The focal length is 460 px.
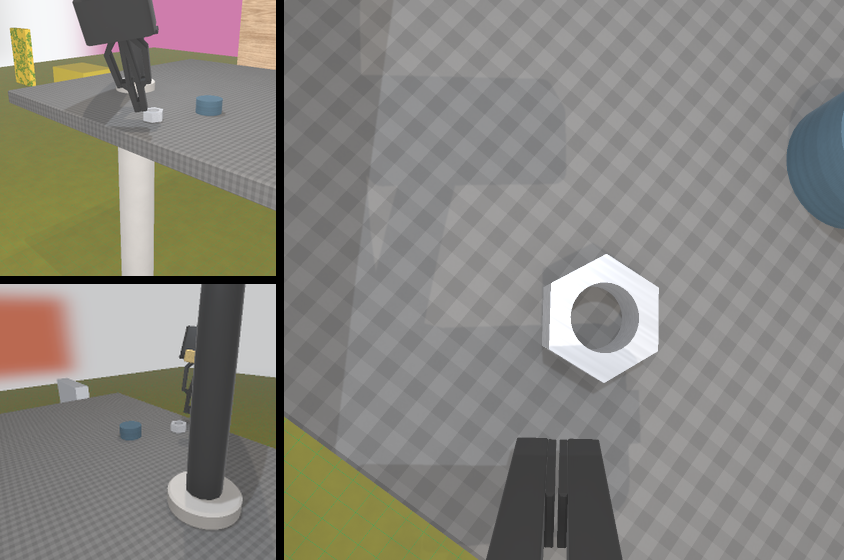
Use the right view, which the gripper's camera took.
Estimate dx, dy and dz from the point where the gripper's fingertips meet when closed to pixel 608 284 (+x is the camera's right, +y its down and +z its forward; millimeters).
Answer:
(15, -44, 22)

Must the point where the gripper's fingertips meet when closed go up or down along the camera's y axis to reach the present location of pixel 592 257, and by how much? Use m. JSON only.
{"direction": "up", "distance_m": 0.053}

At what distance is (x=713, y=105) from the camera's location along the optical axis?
161mm

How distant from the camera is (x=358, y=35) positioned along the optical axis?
0.468 feet

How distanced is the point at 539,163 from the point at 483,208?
2.4 centimetres

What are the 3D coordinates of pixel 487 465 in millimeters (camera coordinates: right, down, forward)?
(-23, 56, 139)

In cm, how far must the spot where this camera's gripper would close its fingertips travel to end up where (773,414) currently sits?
8.4

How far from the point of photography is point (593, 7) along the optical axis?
15.7 cm

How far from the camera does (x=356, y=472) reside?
2.354ft

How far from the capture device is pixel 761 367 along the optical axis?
156 mm

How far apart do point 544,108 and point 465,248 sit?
0.053m

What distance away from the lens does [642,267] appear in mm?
152

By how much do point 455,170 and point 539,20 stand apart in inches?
2.33

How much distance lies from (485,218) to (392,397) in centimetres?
6.1

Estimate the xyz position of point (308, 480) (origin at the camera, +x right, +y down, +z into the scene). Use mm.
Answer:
(-394, 309, 705)

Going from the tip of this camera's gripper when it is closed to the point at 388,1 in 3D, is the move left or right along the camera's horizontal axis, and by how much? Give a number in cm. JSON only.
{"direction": "left", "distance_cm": 5.4}

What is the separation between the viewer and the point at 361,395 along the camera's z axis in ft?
0.440

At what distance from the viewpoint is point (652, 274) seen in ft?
0.500

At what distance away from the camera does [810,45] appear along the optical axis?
0.559 ft

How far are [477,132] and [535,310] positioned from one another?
60 mm

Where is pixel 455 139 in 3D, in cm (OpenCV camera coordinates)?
(-3.4, -4.5, 14.5)

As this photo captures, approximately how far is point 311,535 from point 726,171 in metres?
0.820
